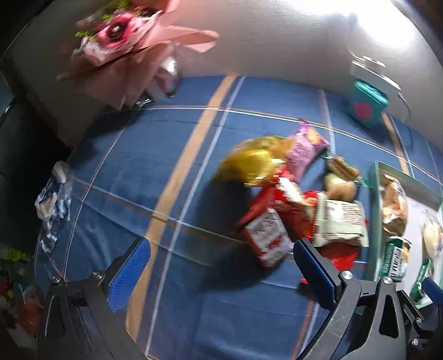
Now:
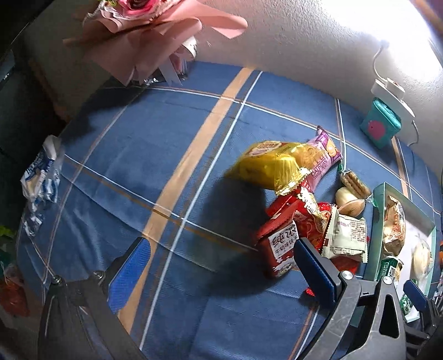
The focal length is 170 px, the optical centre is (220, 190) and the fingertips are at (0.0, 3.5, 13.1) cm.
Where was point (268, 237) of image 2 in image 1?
[246, 226]
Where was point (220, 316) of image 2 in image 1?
[219, 310]
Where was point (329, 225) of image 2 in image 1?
[317, 211]
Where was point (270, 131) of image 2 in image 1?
[253, 132]
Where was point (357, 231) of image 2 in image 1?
[350, 215]
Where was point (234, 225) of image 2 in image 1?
[224, 222]
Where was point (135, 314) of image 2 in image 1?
[141, 314]
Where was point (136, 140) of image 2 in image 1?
[133, 158]
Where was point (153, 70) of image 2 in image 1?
[141, 93]
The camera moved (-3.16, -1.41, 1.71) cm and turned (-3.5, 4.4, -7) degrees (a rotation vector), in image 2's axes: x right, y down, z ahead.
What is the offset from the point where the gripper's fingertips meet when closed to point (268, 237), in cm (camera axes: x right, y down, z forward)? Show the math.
Match in image 1: (246, 226)
Lens distortion: small
Without the rotation = (246, 226) rotated by (3.5, -4.4, 7) degrees = (229, 217)
Disparity in x = 229 − 268 = -39 px
Pixels from centre = 229 − 220 = 9 px
Depth = (focal length × move right − pixels from centre × move ahead) / disparity = (170 × (-3.16) − 9 × 1.71) / (-39) = (-537.2 − 15.39) / (-39) = -552.59 / (-39) = 14.2 cm
Right of the camera ≈ 4.2 cm
Down from the camera ≈ 4.2 cm
Offset = (right, down, depth) − fingertips = (4.2, 4.2, 14.2) − (0.0, 3.5, 13.1) = (4.2, 0.7, 1.1) cm
Between the fingers? maybe
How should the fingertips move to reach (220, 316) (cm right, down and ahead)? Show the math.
Match in image 1: (219, 310)
Lens distortion: too large to triangulate
Depth by eye ≈ 15.6 cm
Right of the camera ≈ 0.0 cm
Down from the camera ≈ 14.5 cm
Offset = (right, down, depth) − fingertips = (0.0, 14.5, 15.6) − (0.0, 3.5, 13.1) = (0.0, 11.0, 2.5) cm
Between the fingers? no
